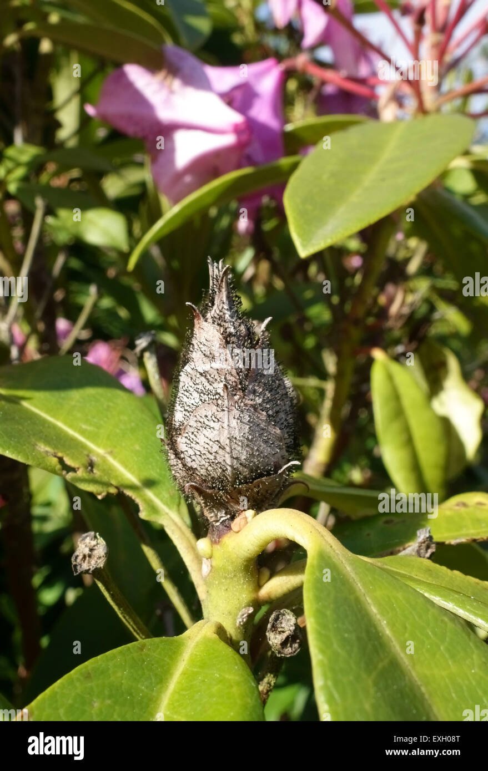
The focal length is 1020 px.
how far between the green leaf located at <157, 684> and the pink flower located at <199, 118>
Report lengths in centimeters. Around 11.4cm.
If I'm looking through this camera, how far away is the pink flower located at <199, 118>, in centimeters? About 19.5cm from the camera.
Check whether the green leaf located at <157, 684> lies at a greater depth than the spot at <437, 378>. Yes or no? no
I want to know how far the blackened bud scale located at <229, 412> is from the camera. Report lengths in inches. Roughly 4.9in from the viewpoint.
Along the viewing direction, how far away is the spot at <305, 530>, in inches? I'd estimate 4.7in.
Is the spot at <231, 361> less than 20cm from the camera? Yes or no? yes
